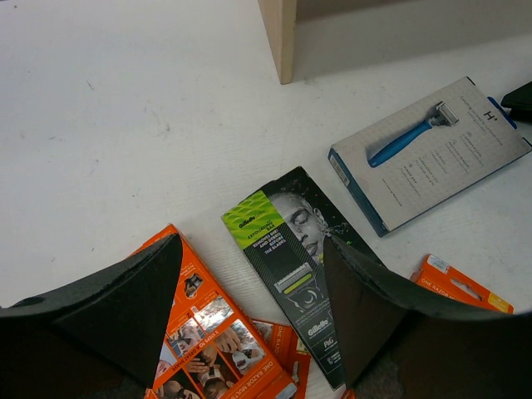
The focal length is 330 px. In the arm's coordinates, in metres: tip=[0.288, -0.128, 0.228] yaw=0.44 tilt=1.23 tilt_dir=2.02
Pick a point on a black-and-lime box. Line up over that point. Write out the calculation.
Black-and-lime box: at (279, 226)
Spot straight below the gripper: (265, 279)
Error right in the picture ≈ 0.012 m
Error up in the picture ≈ 0.049 m
Picture right, in the arm's axes = (cos(yaw), sin(yaw)) = (cos(0.44), sin(0.44)) = (0.905, 0.426)
Picture up, in the arm's axes = (-sin(yaw), cos(yaw)) = (-0.426, 0.905)
Move = error right × picture right + error up × picture up = 0.012 × (0.905, 0.426) + 0.049 × (-0.426, 0.905) = (-0.010, 0.049) m
Target = tip + move = (0.288, -0.128) + (-0.010, 0.049) = (0.278, -0.079) m
Distance to move = √((-0.010)² + 0.049²) = 0.050 m
Lined up to begin with (within 0.02 m)? 0.050 ≥ 0.02, so no
